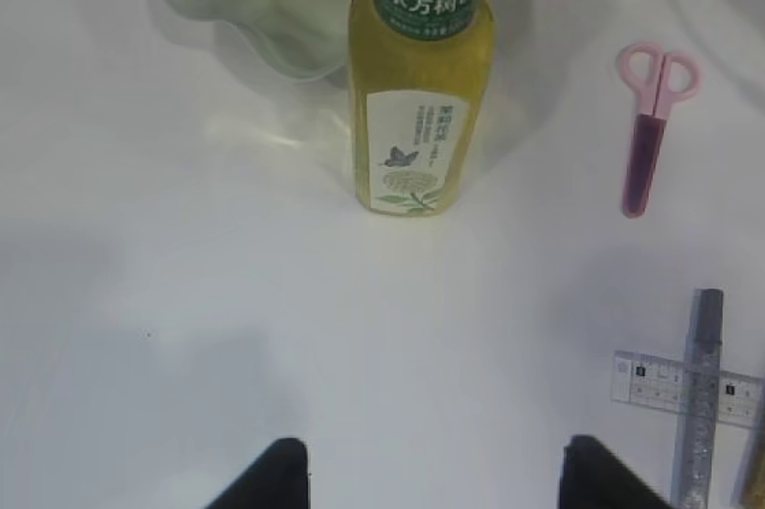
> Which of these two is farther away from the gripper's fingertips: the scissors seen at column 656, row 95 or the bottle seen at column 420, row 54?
The scissors.
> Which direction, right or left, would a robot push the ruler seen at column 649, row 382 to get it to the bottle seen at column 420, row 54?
Left.
